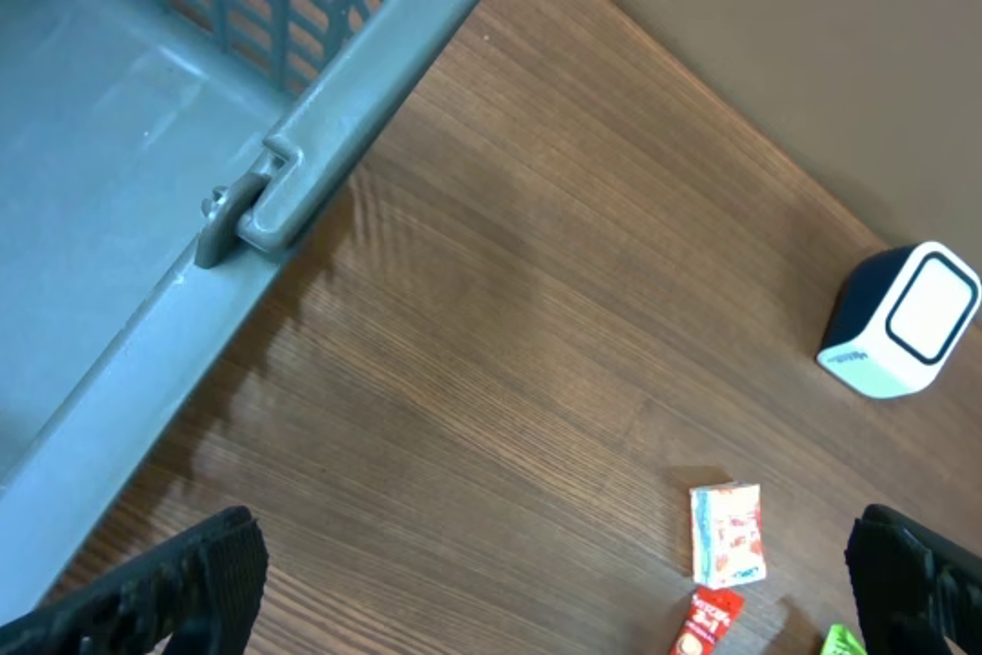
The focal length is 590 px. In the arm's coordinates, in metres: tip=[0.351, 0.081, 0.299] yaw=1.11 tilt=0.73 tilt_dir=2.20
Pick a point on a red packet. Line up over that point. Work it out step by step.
Red packet: pixel (717, 606)
Where the gripper would land: (374, 457)
Offset right in the image: about 0.255 m
Offset up in the image: about -0.113 m
Image right, in the arm's axes = (cos(yaw), sin(yaw)) = (cos(1.11), sin(1.11)) = (0.445, 0.896)
Image up, in the arm's axes = (-sin(yaw), cos(yaw)) = (-0.896, 0.445)
Move = offset right * image right + offset up * image up = 0.255 * (0.445, 0.896) + (-0.113) * (-0.896, 0.445) = (0.215, 0.178) m
New position = tip + move = (0.351, 0.081) + (0.215, 0.178) = (0.566, 0.259) m
Length of the move = sqrt(0.215^2 + 0.178^2) = 0.279 m
Already lined up (within 0.02 m)? 0.279 >= 0.02, so no
